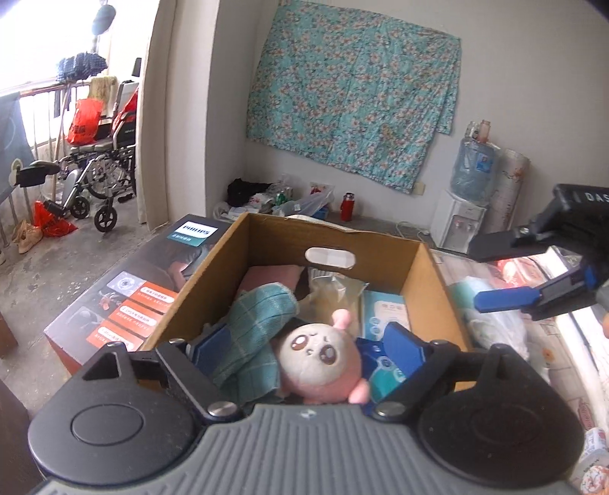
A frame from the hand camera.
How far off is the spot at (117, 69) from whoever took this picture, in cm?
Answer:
~168.2 centimeters
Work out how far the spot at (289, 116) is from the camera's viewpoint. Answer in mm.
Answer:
~1712 millimeters
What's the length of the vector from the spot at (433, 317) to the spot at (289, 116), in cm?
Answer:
~174.4 centimeters
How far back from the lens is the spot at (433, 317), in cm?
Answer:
~32.1 centimeters
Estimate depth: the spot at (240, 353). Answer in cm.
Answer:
~27.9 centimeters
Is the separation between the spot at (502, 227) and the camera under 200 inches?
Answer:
yes
